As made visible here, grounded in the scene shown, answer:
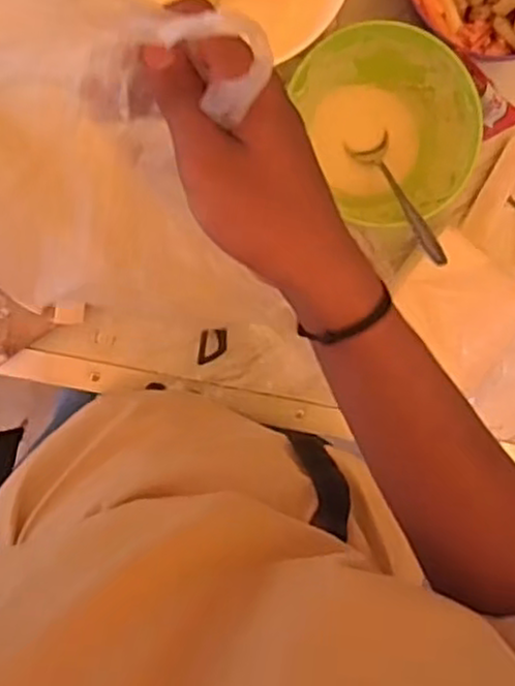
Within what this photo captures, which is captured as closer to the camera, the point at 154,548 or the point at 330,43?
the point at 154,548

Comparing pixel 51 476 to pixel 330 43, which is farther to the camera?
pixel 330 43

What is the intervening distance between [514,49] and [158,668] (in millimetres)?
518

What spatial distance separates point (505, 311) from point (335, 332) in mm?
337

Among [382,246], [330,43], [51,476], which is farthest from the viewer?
[382,246]

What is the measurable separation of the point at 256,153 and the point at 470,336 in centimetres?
35.6

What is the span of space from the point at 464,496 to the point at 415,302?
28.4 centimetres

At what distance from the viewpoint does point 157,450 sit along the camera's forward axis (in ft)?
1.56

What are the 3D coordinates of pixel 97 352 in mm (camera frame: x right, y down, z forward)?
(-131, 7, 616)

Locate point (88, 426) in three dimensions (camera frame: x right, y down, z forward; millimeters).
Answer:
(-115, 56, 515)

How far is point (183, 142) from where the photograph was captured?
0.940 ft

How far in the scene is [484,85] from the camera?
0.55 m

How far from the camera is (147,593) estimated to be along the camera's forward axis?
317 mm

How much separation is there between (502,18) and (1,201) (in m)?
0.44

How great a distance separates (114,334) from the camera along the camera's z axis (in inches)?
24.23

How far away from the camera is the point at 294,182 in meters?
0.28

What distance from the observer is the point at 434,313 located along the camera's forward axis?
1.924ft

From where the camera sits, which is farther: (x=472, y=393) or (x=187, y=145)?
(x=472, y=393)

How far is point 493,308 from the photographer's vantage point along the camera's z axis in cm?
58.8

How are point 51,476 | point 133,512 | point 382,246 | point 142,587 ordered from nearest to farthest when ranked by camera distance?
1. point 142,587
2. point 133,512
3. point 51,476
4. point 382,246

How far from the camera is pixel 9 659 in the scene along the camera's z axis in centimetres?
28.6

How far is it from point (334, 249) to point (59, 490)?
0.26m

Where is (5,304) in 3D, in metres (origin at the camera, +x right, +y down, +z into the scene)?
(-0.198, -0.032, 0.588)
